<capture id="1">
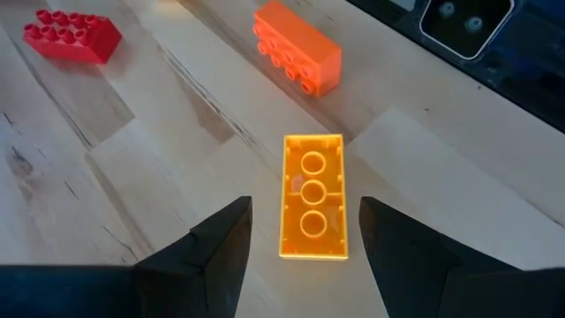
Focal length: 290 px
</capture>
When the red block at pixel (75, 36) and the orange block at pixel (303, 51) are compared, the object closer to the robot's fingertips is the orange block.
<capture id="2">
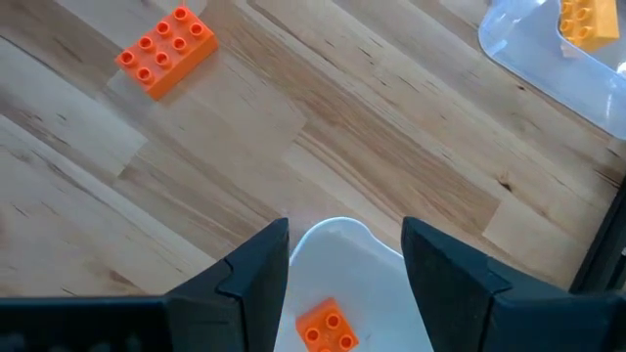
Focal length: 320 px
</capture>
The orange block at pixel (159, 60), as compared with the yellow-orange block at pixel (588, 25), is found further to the left in the image.
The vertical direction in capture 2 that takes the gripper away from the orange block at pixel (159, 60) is down.
